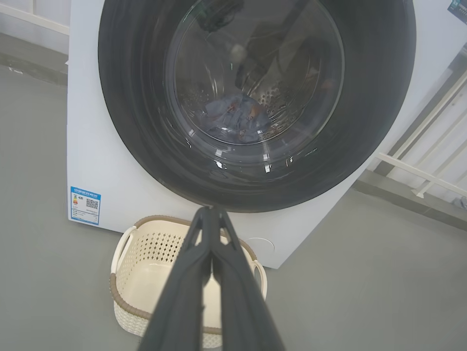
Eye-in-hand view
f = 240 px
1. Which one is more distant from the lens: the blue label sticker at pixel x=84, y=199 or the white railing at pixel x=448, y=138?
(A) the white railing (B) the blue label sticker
A
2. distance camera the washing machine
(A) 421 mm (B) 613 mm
A
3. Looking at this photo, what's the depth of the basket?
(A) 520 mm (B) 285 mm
A
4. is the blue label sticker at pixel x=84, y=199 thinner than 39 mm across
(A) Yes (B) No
B
